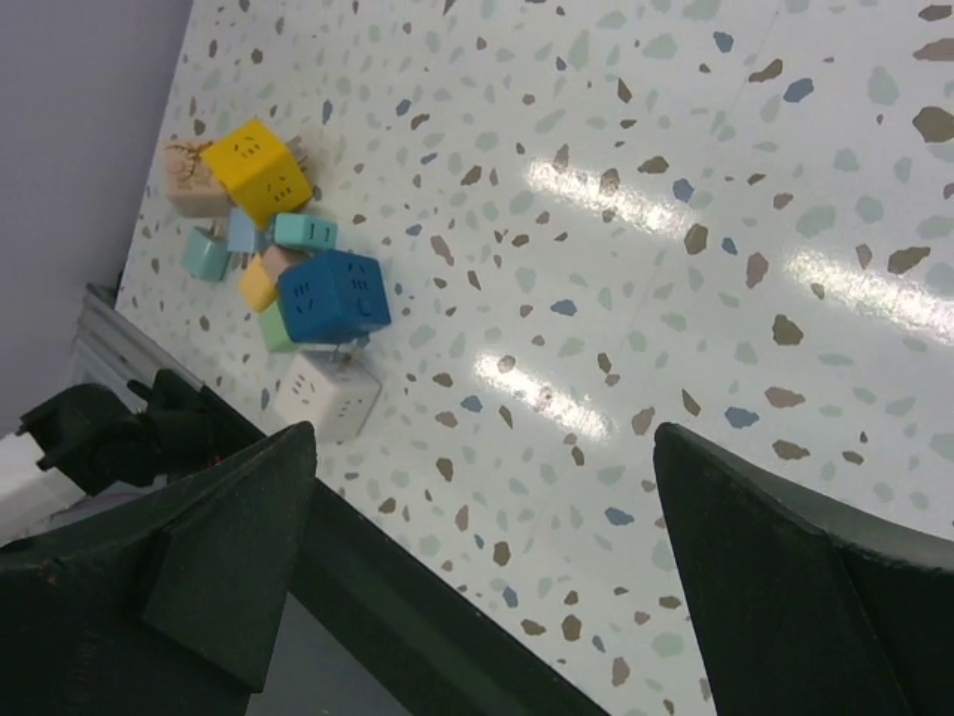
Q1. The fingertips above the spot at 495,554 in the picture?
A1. yes

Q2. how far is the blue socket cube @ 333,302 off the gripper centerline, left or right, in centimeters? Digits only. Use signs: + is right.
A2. -11.6

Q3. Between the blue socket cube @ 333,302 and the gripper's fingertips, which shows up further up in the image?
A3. the blue socket cube @ 333,302

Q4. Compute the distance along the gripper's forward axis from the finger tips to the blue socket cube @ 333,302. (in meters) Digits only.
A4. 0.238

